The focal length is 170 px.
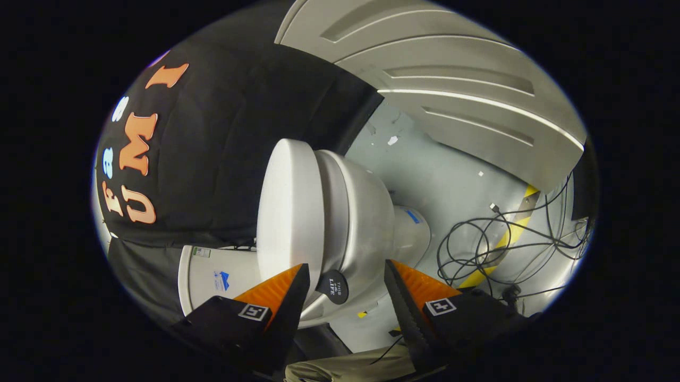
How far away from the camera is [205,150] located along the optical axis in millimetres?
641

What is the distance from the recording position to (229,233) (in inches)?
40.76

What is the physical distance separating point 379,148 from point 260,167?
64.9 centimetres

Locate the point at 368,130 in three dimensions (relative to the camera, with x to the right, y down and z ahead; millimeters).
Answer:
(125, -405, 837)

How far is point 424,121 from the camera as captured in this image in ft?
1.170

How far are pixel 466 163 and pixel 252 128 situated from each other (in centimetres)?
91.8

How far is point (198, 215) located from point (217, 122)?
2.405 ft

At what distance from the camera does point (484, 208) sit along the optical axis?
0.383m

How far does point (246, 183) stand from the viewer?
0.912 m

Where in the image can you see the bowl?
[362,212]

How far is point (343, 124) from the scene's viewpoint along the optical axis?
3.027ft

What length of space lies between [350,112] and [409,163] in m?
0.522

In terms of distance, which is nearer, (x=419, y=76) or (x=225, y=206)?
(x=419, y=76)

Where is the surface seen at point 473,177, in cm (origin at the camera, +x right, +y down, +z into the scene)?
(39.3, -7.3, 42.5)

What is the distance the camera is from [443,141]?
428 millimetres

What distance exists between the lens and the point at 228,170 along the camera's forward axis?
2.596 ft

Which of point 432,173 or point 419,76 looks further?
point 432,173

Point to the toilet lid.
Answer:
(289,212)

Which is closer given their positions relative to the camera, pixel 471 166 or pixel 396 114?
pixel 471 166
